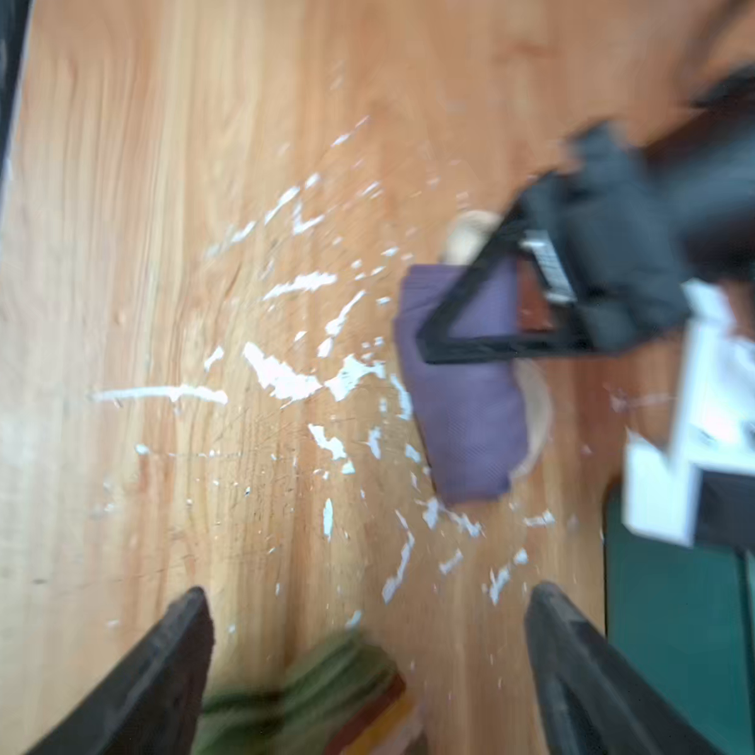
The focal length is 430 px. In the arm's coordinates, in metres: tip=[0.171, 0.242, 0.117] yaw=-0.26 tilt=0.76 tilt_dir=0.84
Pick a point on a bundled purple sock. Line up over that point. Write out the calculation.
Bundled purple sock: pixel (467, 399)
Spot straight below the gripper: (272, 531)
Error right in the picture ≈ 0.080 m
Error up in the picture ≈ 0.054 m
Picture right, in the arm's axes = (cos(yaw), sin(yaw)) = (cos(-0.26), sin(-0.26)) = (0.966, -0.257)
Picture up, in the arm's axes = (-sin(yaw), cos(yaw)) = (0.257, 0.966)
Move = error right × picture right + error up × picture up = 0.080 × (0.966, -0.257) + 0.054 × (0.257, 0.966) = (0.091, 0.032) m
Target = tip + move = (0.171, 0.242) + (0.091, 0.032) = (0.262, 0.274) m
Distance to move = √(0.091² + 0.032²) = 0.096 m
Already lined up (within 0.02 m)? 0.096 ≥ 0.02, so no
